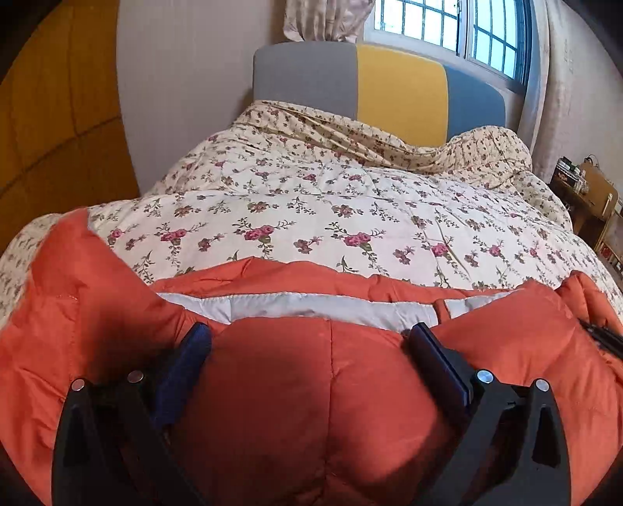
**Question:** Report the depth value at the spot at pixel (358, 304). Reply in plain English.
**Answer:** It's roughly 0.117 m from the lens.

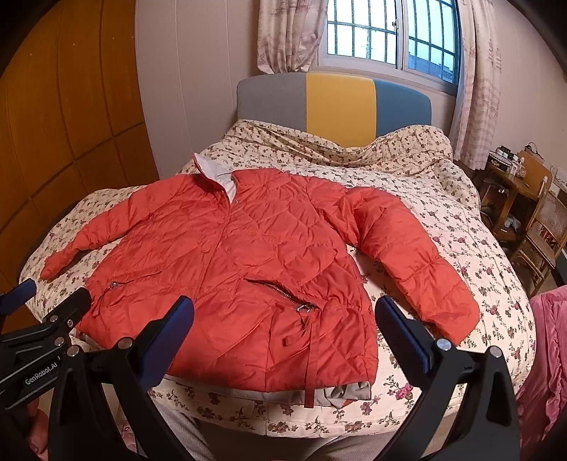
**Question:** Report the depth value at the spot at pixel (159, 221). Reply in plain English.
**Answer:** It's roughly 0.442 m from the lens.

